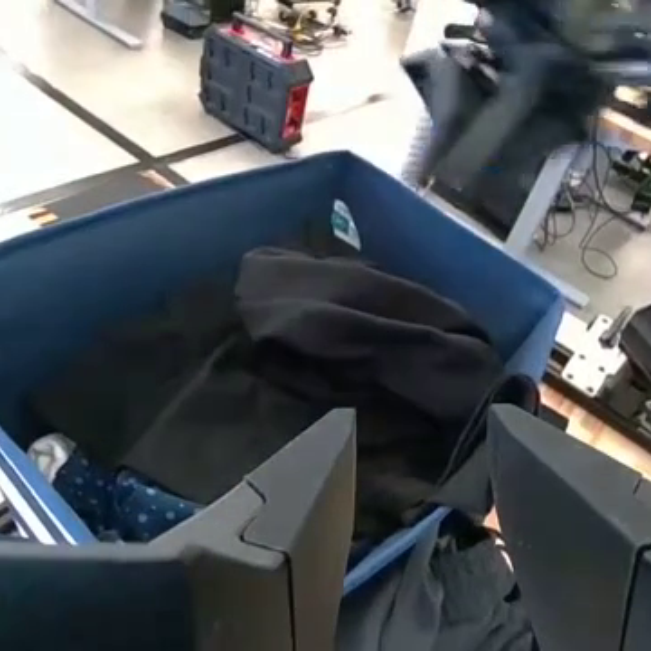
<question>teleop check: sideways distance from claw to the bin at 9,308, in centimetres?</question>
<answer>left 23.7</answer>
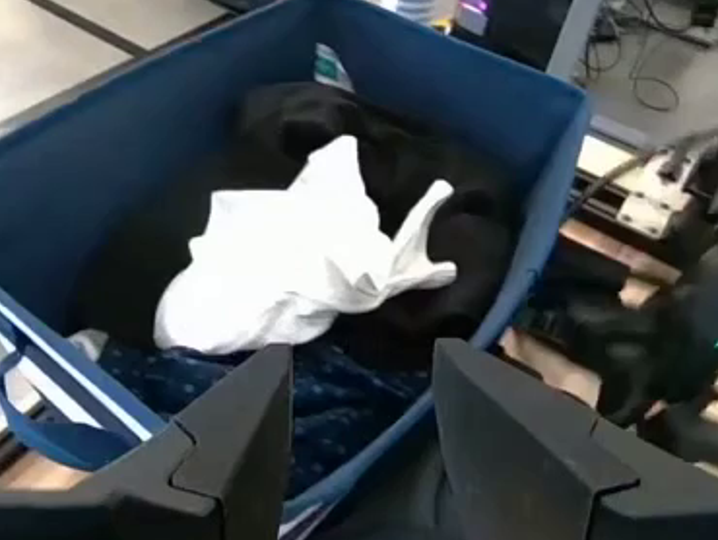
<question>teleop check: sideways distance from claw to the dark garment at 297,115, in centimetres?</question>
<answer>left 1.3</answer>
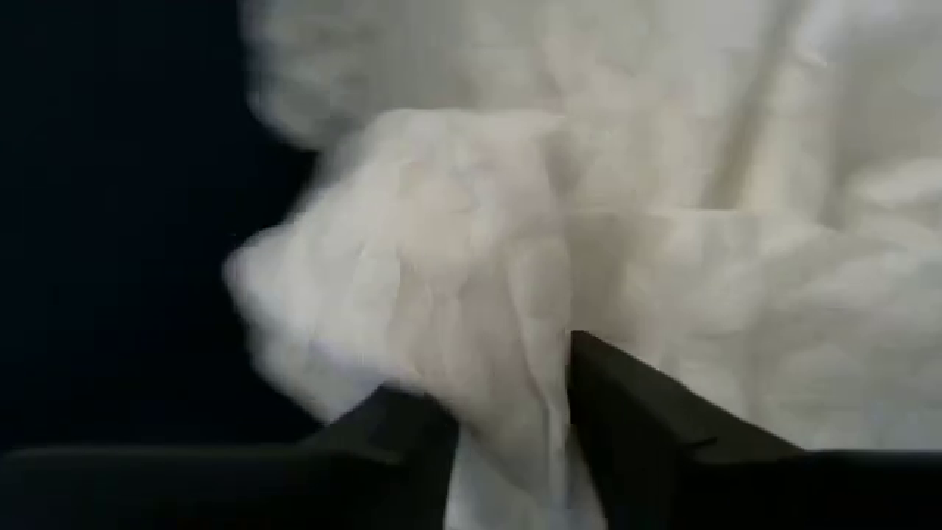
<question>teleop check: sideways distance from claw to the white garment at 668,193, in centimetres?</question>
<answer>right 4.4</answer>
